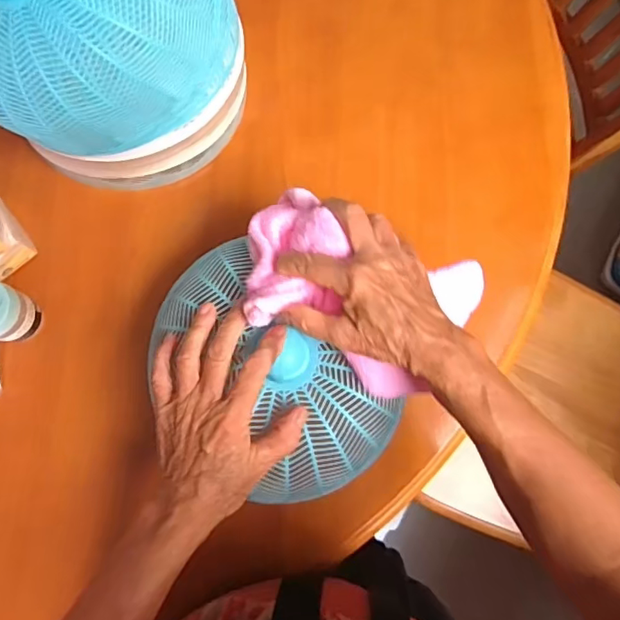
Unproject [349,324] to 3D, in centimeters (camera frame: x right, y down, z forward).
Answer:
(2.5, 0.7, 36.8)

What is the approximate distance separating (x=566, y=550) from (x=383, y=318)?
162 mm

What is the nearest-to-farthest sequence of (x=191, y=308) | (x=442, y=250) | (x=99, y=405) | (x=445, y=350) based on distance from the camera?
(x=445, y=350) < (x=191, y=308) < (x=99, y=405) < (x=442, y=250)

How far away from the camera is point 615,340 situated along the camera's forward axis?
2.839ft

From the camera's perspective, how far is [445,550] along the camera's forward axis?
1193mm

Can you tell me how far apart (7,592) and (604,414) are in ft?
2.767

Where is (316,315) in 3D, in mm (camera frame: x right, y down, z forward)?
(3, 0, 375)

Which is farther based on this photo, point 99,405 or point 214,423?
point 99,405

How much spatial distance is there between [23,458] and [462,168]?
520 millimetres

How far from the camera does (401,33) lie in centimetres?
57.5

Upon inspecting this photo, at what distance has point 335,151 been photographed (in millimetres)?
542

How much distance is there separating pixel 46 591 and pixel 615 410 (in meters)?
0.824

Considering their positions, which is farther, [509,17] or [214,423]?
[509,17]

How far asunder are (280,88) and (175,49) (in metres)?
0.190

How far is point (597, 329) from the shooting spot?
2.837 feet

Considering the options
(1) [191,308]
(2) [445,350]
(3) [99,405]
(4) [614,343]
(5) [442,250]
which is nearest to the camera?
(2) [445,350]

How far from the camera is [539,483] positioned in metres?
0.340

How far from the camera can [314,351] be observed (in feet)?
1.365

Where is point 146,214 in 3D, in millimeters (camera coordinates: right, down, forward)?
(-170, -101, 508)

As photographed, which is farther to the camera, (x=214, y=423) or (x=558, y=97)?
(x=558, y=97)

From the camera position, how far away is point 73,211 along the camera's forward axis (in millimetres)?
505

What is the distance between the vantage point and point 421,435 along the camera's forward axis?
51.2 cm

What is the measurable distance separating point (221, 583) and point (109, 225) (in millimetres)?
341
